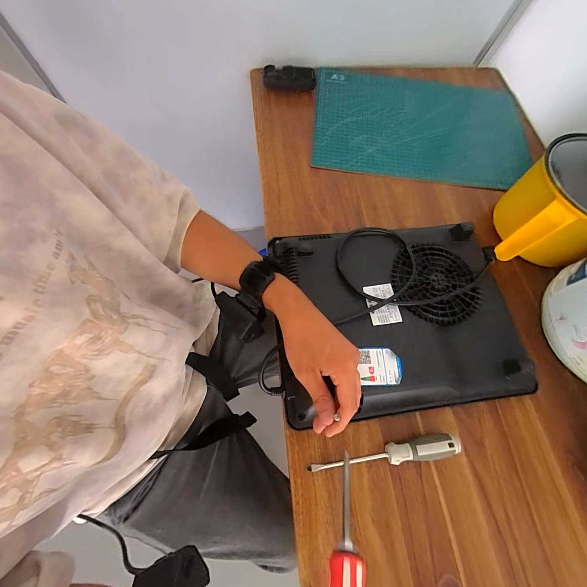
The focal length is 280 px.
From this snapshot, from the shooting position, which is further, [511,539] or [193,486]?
[193,486]

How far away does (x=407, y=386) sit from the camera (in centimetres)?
34.1

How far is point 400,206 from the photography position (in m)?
0.49

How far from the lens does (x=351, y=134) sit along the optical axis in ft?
1.88

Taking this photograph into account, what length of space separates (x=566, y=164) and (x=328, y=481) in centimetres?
55.2

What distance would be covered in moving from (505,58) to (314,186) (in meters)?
0.67

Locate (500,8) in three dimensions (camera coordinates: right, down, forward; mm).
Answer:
(429, -589, 588)

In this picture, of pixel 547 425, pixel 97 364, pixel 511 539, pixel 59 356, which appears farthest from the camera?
pixel 547 425

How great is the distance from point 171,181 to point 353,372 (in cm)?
33.0

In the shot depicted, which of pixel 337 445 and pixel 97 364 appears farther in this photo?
pixel 337 445

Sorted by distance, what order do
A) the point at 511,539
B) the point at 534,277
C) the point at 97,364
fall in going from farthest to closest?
the point at 534,277 → the point at 511,539 → the point at 97,364

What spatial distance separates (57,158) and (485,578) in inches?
22.42

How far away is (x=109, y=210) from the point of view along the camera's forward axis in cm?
25.0

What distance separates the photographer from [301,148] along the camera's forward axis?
1.827 feet

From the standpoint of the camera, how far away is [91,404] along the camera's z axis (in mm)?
257

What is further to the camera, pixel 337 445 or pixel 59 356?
pixel 337 445

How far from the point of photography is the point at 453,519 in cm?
33.3

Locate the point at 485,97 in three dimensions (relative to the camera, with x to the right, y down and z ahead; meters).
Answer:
(0.422, -0.431, 0.625)

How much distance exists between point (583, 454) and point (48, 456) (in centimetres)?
58.8

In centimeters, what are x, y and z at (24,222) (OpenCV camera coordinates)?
(-17.6, -4.7, 18.7)

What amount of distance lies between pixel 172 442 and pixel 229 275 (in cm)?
29.8

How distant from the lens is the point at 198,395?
0.48 meters

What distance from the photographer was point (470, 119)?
59.3 cm
